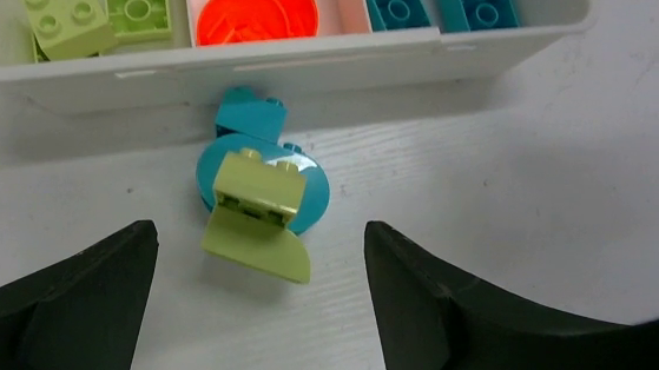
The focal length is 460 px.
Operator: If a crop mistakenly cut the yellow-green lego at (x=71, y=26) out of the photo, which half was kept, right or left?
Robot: Right.
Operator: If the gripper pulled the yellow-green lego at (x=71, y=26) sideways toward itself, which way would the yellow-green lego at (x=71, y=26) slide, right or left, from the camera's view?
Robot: Right.
